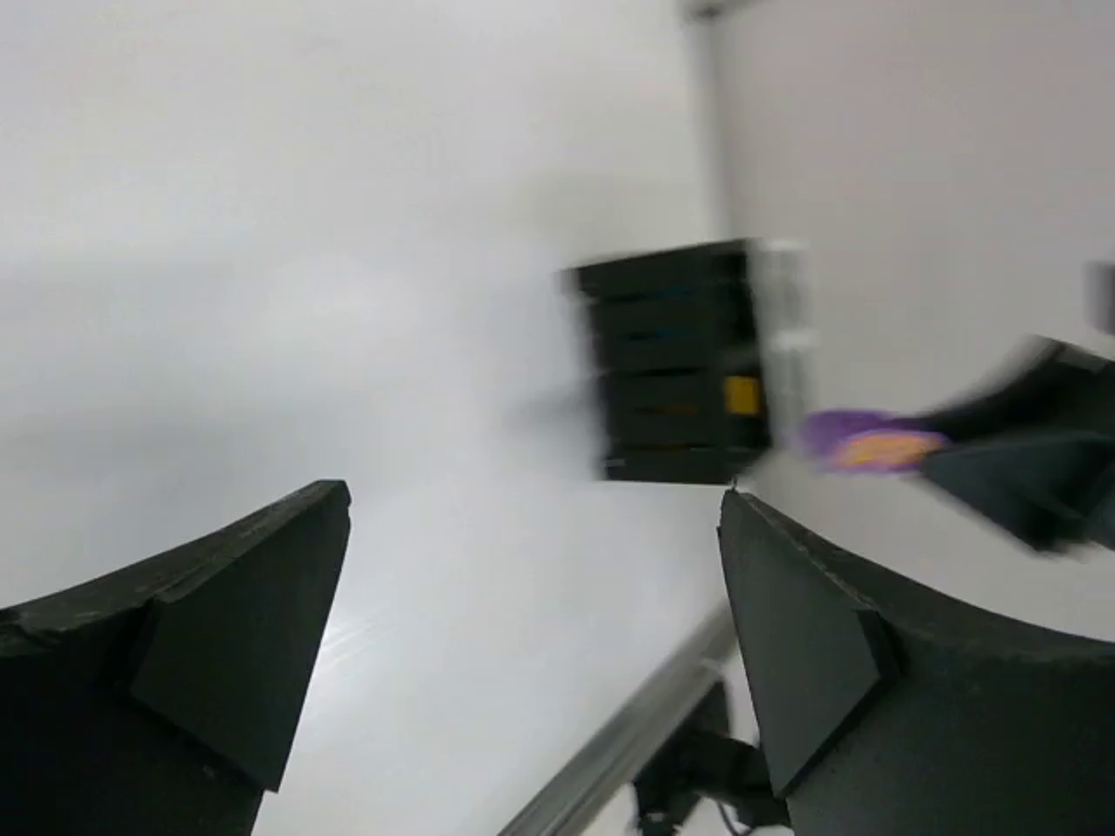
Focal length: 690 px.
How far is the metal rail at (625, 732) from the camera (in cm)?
67.7
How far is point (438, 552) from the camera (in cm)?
47.3
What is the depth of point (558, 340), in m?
0.586
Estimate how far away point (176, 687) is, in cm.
8.4
